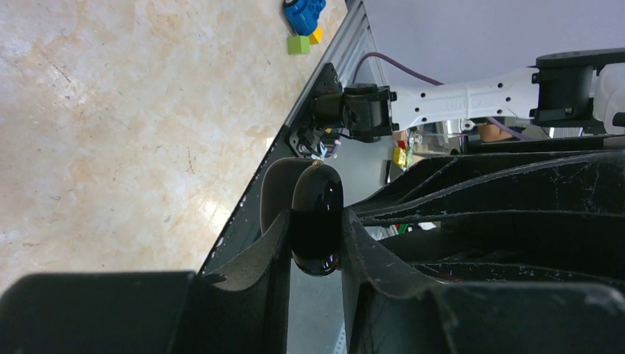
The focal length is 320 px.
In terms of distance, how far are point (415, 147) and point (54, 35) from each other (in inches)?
39.48

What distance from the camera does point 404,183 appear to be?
0.185 meters

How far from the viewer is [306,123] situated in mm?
546

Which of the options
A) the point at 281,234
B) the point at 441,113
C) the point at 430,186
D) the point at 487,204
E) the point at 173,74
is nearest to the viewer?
the point at 281,234

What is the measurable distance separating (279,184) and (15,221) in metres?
0.227

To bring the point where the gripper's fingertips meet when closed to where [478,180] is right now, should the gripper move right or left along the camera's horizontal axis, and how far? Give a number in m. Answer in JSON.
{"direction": "right", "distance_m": 0.070}

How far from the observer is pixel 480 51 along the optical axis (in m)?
0.698

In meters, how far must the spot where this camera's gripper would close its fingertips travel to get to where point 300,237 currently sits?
0.016

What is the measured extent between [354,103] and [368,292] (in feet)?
1.455

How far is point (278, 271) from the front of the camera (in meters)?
0.093

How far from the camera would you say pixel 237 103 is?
424 mm

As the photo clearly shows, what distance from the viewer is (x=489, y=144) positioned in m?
0.175

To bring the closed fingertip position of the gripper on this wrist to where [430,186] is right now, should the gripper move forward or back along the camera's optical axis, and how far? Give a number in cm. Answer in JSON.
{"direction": "forward", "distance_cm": 2.6}

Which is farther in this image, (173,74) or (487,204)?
(173,74)

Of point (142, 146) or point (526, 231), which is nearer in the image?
point (526, 231)

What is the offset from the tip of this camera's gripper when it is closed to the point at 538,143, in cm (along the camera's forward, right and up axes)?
(0.2, 10.6, 3.5)

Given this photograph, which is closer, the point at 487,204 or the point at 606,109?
the point at 487,204

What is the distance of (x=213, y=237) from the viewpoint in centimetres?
40.6

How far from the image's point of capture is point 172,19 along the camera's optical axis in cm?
33.4

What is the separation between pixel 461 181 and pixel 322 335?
607mm

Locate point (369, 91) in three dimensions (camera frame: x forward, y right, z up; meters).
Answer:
(0.480, 0.078, 0.129)

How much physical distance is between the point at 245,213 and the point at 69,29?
10.89 inches

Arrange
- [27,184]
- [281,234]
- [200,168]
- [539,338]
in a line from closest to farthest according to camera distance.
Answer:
[539,338]
[281,234]
[27,184]
[200,168]

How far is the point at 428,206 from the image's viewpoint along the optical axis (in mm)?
146

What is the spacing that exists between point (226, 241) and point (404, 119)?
309 mm

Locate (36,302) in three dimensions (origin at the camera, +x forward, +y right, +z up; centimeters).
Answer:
(3.2, -2.9, -1.3)

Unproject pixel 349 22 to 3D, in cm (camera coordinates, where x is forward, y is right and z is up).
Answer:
(66.7, 6.7, 32.5)
